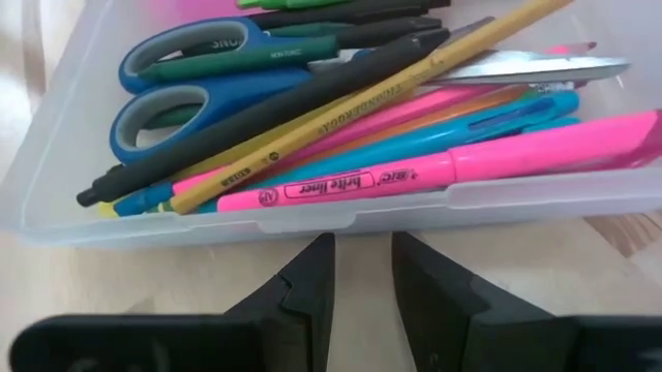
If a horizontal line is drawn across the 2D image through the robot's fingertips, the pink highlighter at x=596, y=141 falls above it.
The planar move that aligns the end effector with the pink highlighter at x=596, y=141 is 6.4 cm right and 3.5 cm up.
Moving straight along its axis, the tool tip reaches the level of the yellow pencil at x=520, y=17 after 2.2 cm.
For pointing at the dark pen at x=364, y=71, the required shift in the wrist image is up.
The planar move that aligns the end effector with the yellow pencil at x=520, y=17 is 4.9 cm right and 6.9 cm up.
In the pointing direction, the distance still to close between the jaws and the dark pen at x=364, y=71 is 2.2 cm.
